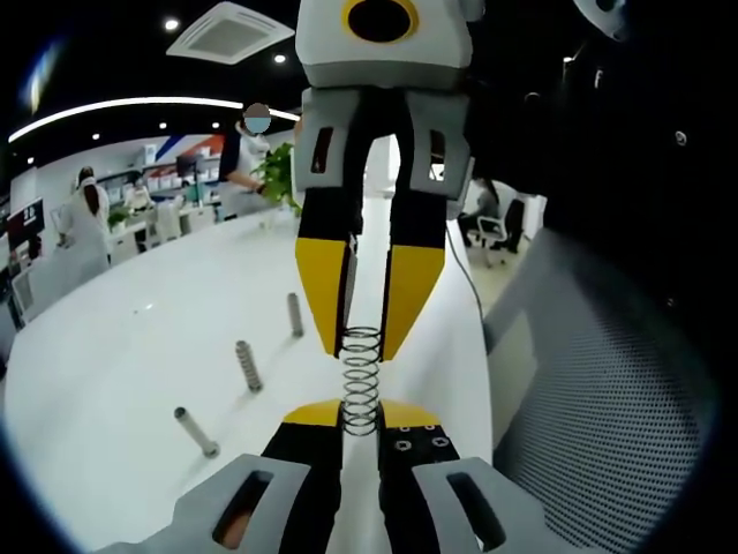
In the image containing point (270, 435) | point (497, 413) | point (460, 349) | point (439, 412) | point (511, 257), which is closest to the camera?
point (270, 435)

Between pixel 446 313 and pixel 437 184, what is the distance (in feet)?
0.951

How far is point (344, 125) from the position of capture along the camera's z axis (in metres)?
0.095

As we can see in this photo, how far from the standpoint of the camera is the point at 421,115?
0.091 m

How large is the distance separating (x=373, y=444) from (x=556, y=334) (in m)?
0.208

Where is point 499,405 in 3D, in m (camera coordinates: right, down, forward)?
(0.157, 0.140, 0.228)

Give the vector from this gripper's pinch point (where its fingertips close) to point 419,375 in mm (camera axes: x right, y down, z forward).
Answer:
(53, 36, 125)

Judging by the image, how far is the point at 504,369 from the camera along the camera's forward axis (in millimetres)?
257

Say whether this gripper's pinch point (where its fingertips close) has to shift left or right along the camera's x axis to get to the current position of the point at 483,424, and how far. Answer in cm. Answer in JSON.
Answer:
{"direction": "right", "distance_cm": 10.4}

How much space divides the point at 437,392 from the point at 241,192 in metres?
1.515

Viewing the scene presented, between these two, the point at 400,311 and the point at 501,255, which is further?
the point at 501,255

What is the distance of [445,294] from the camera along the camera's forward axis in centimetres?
40.4

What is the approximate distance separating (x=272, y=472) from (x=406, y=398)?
18.2 cm

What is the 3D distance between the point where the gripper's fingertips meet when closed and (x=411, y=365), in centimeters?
15.0

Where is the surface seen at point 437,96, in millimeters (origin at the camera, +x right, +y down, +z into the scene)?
(35, -92, 89)

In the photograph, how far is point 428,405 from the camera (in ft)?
0.667

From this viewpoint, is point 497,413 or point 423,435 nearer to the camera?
point 423,435

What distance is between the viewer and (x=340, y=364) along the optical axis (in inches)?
10.12

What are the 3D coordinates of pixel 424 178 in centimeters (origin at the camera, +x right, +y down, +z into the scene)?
(2.5, -4.4, 9.2)

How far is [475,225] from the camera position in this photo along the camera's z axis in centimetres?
301.2

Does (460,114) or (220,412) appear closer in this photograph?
(460,114)

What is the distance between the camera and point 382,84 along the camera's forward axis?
3.53 inches

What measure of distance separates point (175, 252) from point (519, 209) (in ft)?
12.421

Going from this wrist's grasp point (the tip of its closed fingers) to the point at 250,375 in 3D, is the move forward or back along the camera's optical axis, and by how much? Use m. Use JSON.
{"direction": "forward", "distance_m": 0.090}

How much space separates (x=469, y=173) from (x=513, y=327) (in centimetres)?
25.3

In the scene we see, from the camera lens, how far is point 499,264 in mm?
2823

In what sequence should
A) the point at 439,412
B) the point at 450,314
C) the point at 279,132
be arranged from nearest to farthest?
the point at 439,412, the point at 450,314, the point at 279,132
